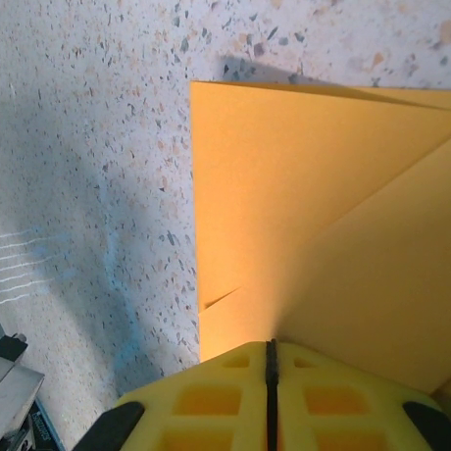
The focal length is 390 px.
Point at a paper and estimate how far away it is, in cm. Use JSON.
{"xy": [395, 278], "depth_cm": 6.5}
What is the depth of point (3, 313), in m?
0.469
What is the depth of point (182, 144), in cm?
11.0
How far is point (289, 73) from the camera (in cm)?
7.8
